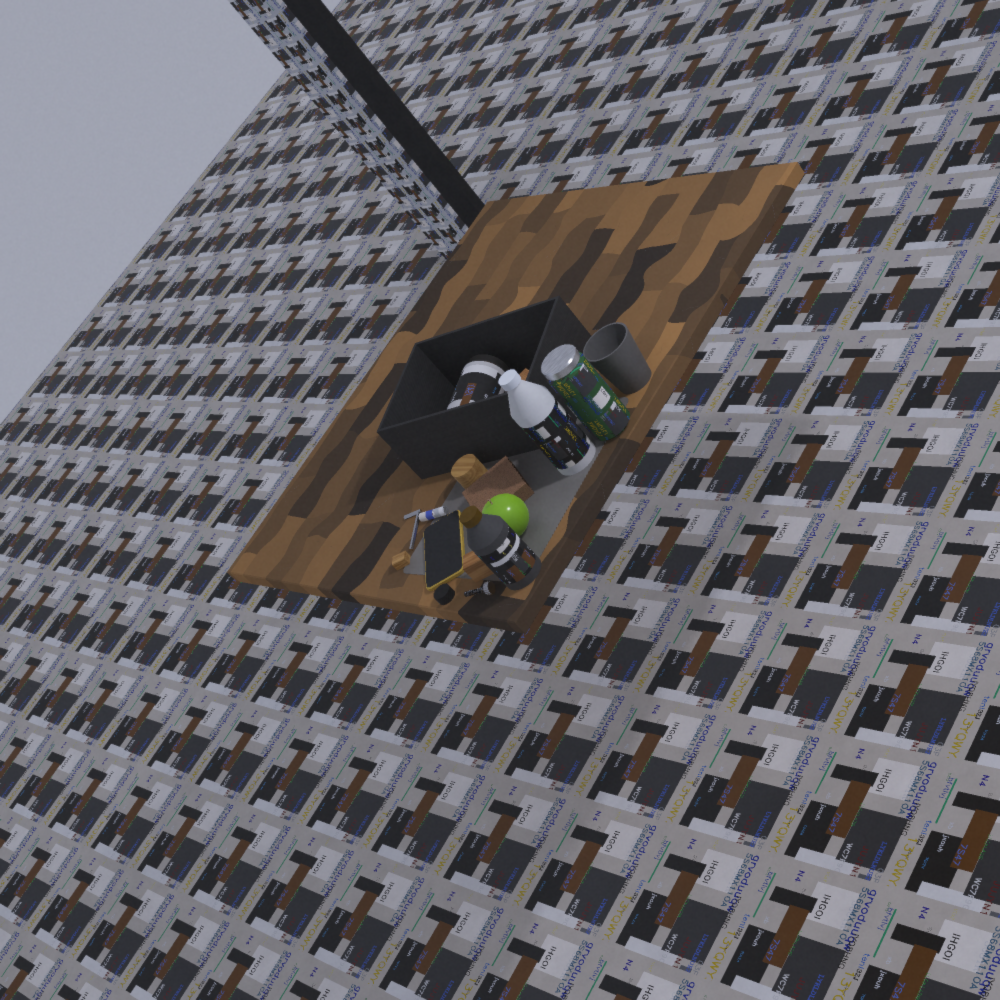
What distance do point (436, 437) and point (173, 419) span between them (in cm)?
324.5

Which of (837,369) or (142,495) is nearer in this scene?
(837,369)

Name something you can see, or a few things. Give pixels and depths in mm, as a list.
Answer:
- bottle (547, 424): 2294 mm
- phone (443, 550): 2413 mm

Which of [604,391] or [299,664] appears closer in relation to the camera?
[604,391]

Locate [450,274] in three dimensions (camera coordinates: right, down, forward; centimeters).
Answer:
(-9.3, -42.5, 301.3)

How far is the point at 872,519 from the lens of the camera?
126.43 inches

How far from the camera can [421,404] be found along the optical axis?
8.612 feet

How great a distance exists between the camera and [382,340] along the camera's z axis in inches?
197.19

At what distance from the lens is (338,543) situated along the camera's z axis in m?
2.625

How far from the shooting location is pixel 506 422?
2.423 meters

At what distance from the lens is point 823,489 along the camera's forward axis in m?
3.355

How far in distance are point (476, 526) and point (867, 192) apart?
7.063 ft

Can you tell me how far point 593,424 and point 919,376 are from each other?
132.3cm

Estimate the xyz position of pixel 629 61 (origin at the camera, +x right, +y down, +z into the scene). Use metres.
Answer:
(0.425, -1.439, 5.249)

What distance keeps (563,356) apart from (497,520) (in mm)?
263

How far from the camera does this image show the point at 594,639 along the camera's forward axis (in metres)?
3.481

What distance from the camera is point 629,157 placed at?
481.8 centimetres

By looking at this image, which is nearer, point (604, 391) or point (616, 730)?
point (604, 391)
